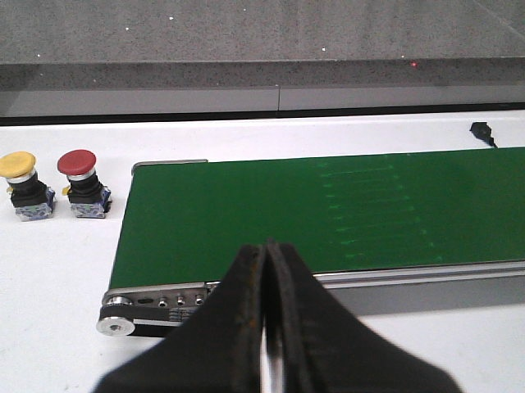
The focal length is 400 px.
Operator: If you covered the half of the photo that doesn't show the red button at x=75, y=163, which half would stay visible, right or left?
Robot: left
Operator: If I add a logo on one half, which half keeps it off the yellow button at x=17, y=164, left or right?
Robot: right
Operator: Compared with the spot now at the image centre, does the green conveyor belt at x=440, y=208 slip out of the picture later or earlier when the camera turns left?
Robot: earlier
Operator: If someone meant to list the green conveyor belt at x=440, y=208 and the yellow button at x=17, y=164 from left to right but mistakenly went right to left, which would they name first, the green conveyor belt at x=440, y=208 or the yellow button at x=17, y=164?
Robot: the green conveyor belt
